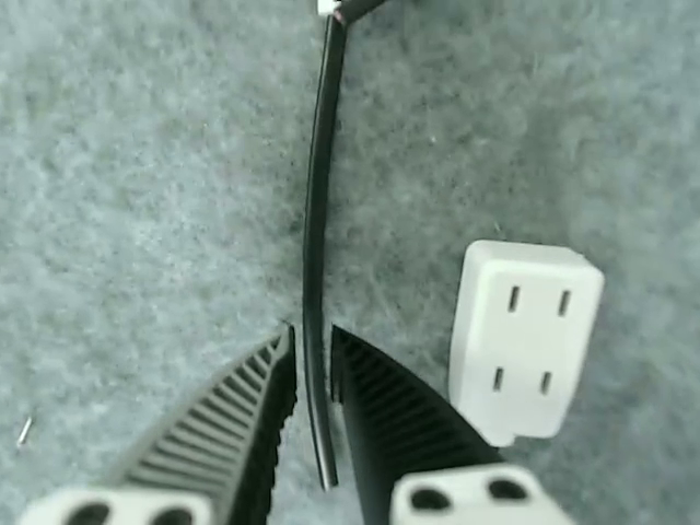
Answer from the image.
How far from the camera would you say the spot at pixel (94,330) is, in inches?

5.7

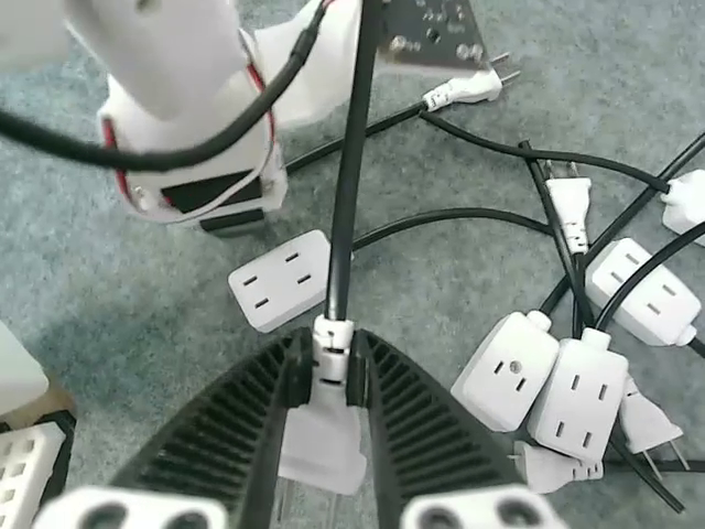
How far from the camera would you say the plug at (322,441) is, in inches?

5.0

